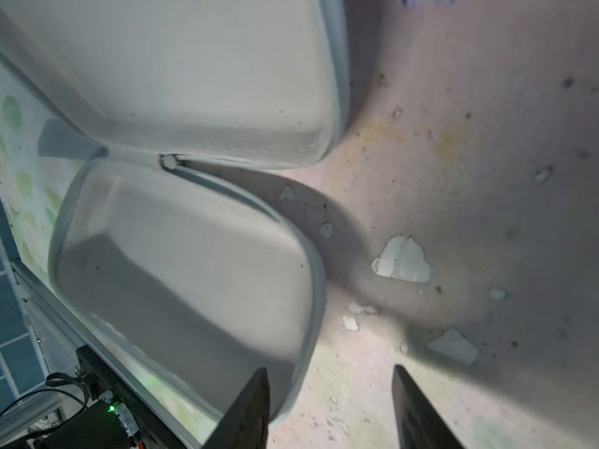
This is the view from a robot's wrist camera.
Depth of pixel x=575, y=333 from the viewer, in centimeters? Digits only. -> 7
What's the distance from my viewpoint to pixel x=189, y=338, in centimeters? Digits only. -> 14
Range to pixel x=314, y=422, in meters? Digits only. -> 0.14
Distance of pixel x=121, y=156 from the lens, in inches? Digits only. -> 6
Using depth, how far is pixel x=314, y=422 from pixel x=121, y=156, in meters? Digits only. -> 0.18
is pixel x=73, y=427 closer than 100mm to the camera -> No
